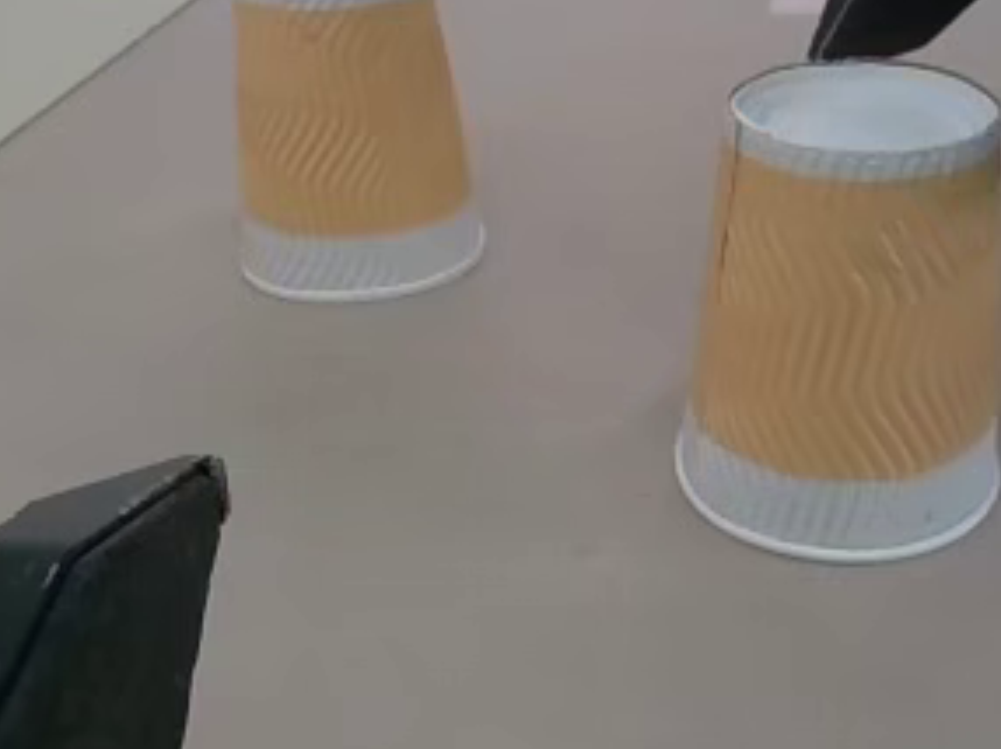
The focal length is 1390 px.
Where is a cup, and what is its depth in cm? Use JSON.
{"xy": [834, 442], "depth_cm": 27.4}
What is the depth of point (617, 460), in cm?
31.4
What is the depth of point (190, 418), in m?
0.335
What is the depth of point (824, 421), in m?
0.272
